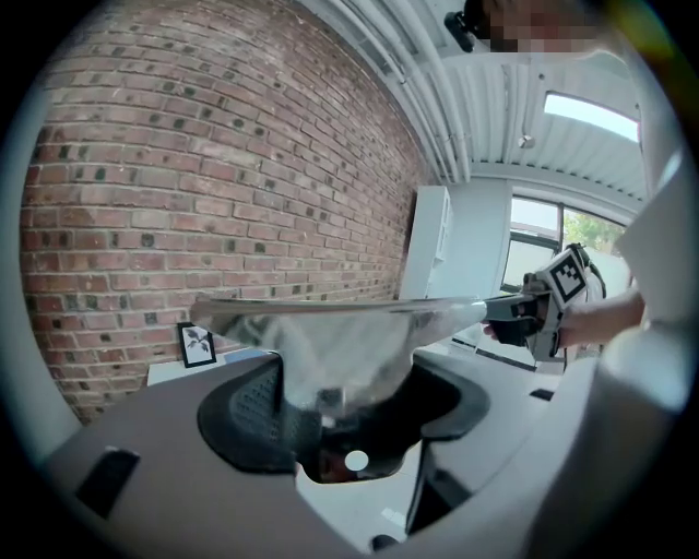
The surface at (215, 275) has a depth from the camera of 0.451 m.
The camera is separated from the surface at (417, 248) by 1.437 m.
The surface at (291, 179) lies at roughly 0.571 m from the camera.
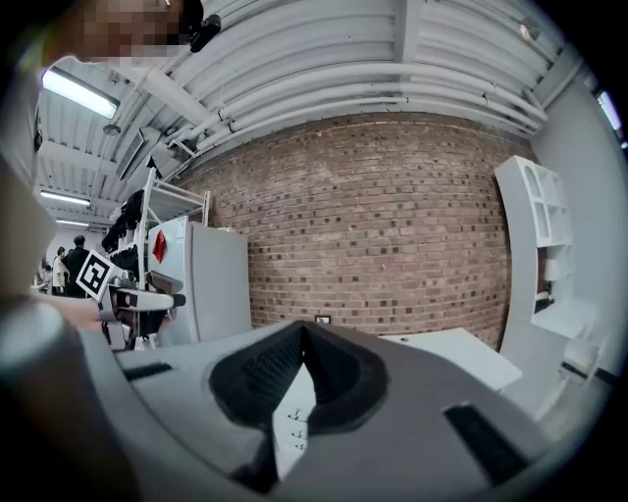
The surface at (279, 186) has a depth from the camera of 1.132 m.
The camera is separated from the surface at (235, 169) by 1.273 m.
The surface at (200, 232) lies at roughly 0.697 m from the camera.
